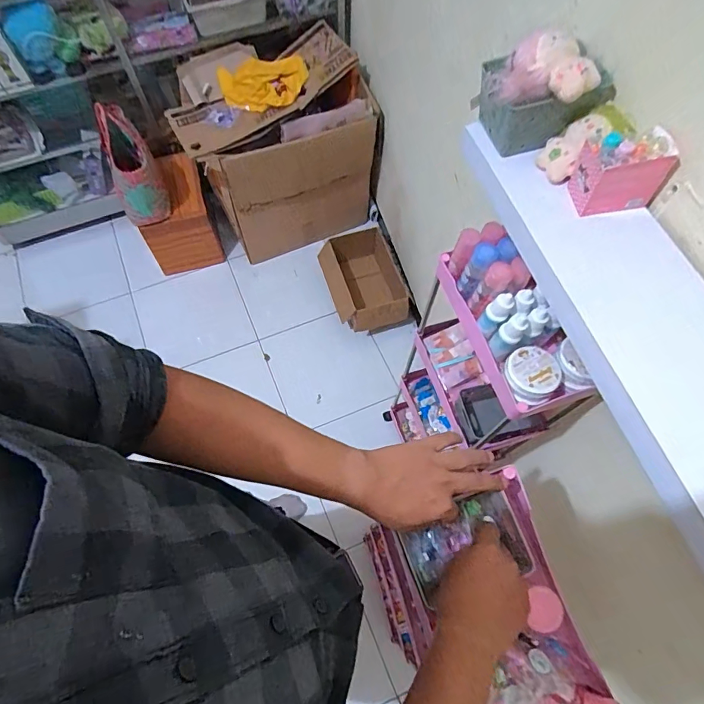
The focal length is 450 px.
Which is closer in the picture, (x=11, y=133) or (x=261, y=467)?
(x=261, y=467)

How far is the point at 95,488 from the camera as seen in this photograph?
0.227m

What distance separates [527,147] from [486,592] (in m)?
0.566

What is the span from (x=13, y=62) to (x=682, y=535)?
1.937 meters

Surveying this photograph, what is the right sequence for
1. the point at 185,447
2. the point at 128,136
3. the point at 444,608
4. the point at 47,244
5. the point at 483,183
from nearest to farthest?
the point at 185,447 < the point at 444,608 < the point at 128,136 < the point at 483,183 < the point at 47,244

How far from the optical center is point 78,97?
1.390 metres

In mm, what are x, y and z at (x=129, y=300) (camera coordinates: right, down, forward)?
(-898, -205, 1780)

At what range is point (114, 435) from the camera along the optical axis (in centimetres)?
31.4

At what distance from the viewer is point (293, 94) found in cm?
146.3

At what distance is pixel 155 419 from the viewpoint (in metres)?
0.380

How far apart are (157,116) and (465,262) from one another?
1380 mm

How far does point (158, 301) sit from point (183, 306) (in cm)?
9.8

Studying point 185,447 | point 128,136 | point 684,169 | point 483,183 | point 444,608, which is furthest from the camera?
point 483,183

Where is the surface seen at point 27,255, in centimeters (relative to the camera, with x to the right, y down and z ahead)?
(-129.9, -38.5, 175.5)

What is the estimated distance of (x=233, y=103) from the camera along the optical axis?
1474 mm

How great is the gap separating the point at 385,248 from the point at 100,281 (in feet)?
4.086

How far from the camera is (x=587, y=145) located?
560 millimetres

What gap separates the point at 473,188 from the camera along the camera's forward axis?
5.275 ft

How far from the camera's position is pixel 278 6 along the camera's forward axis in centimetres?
147.0

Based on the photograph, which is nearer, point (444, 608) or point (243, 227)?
point (444, 608)

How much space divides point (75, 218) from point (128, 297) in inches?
13.65

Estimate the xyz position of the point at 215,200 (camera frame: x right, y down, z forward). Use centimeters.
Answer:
(-45.9, -50.5, 149.9)

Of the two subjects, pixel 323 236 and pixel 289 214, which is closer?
pixel 289 214
